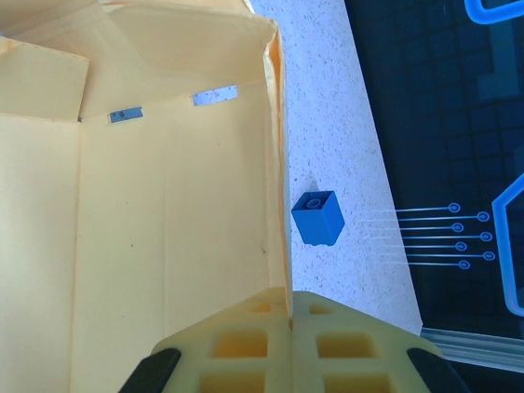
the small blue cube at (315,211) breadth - 4.3 centimeters
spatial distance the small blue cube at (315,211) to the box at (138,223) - 19.1 centimeters
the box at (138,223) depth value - 14.6 centimeters
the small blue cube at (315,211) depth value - 31.7 centimeters
